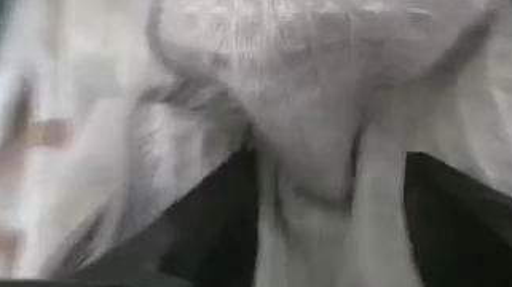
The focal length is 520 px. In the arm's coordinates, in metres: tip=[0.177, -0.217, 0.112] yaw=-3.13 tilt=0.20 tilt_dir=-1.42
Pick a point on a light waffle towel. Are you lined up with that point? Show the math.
Light waffle towel: at (319, 153)
Spot straight below the gripper: (329, 164)
Gap right in the picture ≈ -0.002 m
Gap up in the picture ≈ 0.003 m
Picture right, in the arm's axes = (cos(yaw), sin(yaw)) = (cos(-3.13), sin(-3.13)) = (-1.000, -0.012)
Picture up, in the arm's axes = (-sin(yaw), cos(yaw)) = (0.012, -1.000)
Move = gap right × picture right + gap up × picture up = -0.002 × (-1.000, -0.012) + 0.003 × (0.012, -1.000) = (0.002, -0.003) m
Target = tip + move = (0.177, -0.217) + (0.002, -0.003) = (0.179, -0.220) m
Distance to move = √(0.002² + (-0.003)²) = 0.004 m
Lined up (within 0.02 m)? 0.004 < 0.02, so yes
